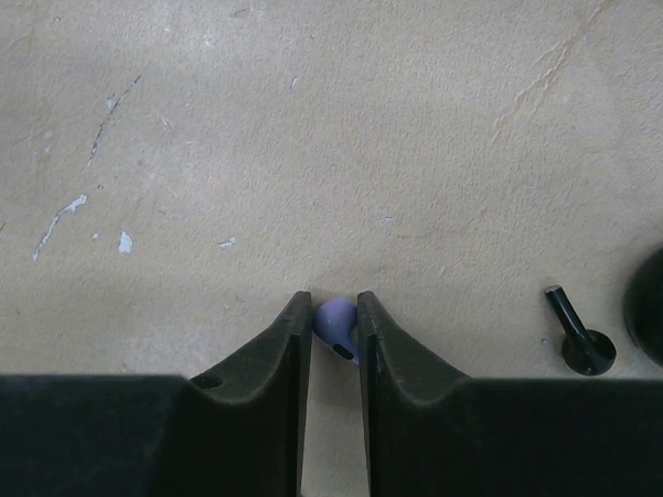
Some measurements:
Question: How far is the point at 246,198 from me, looking through this camera?
1) 6 in
2) 1 in
3) 2 in
4) 3 in
Answer: 1) 6 in

Question: Tell me how far it is between the lavender earbud at pixel 337,324 and the black puck at pixel 661,305.
1) 4 in
2) 9 in
Answer: 1) 4 in

Question: What is the depth value of the black earbud at pixel 574,338?
1) 5 in
2) 8 in
Answer: 1) 5 in

